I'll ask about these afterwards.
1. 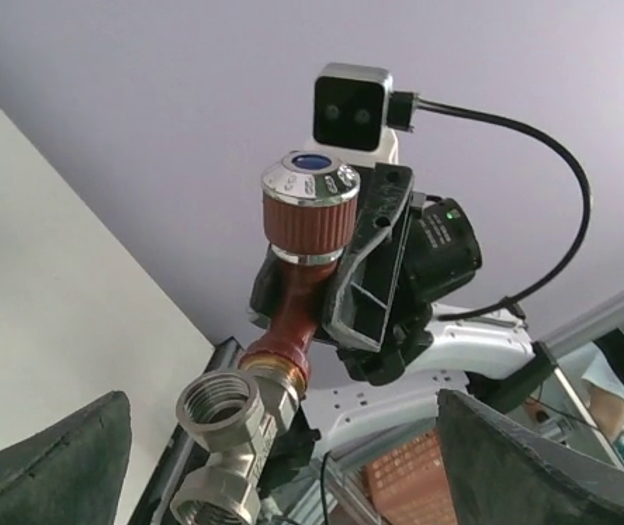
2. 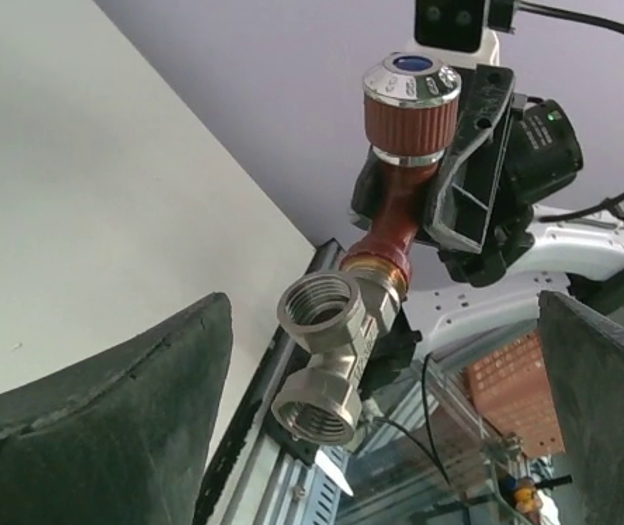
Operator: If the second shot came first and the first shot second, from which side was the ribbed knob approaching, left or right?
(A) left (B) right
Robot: B
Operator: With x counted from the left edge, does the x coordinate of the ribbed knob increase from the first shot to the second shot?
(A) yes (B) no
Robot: A
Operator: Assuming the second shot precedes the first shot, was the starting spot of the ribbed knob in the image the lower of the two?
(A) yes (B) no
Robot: B
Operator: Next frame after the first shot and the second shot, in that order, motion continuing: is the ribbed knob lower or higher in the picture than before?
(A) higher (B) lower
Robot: A
